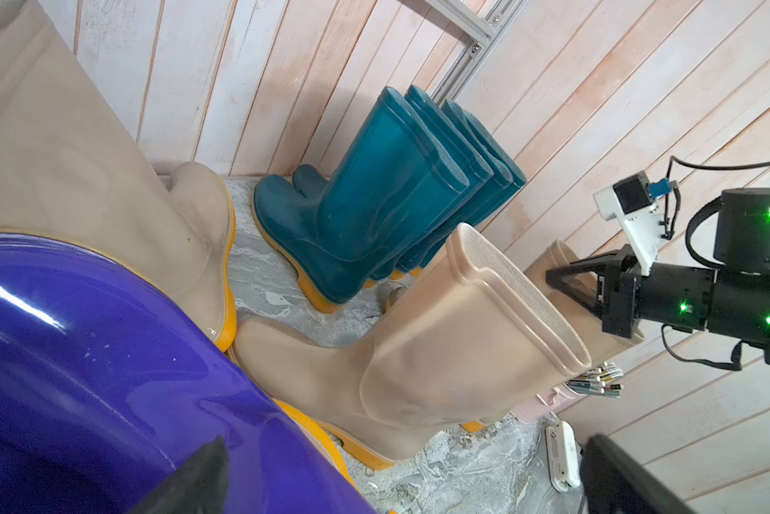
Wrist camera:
Query: Along the approach direction, how far is the glossy dark-teal rubber boot at [344, 230] past the fingertips? No need to be exact. Tell me briefly.
Result: Approximately 374 millimeters.
Query: Along the approach direction, how far is the beige boot at [18, 153] past the fingertips? No need to be exact. Tell me briefly.
Result: Approximately 115 millimeters.
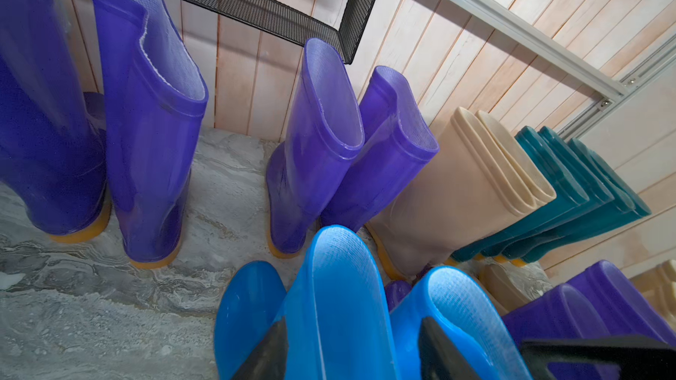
Query: Along the approach direction, how far is the purple rain boot at [311, 161] past the fingertips? No need to be exact. Tell me briefly.
Result: Approximately 164 millimeters.
Query: Along the approach direction, how far is the beige boot at [468, 195] past the fingertips? No need to be exact. Tell me briefly.
Result: Approximately 217 millimeters.
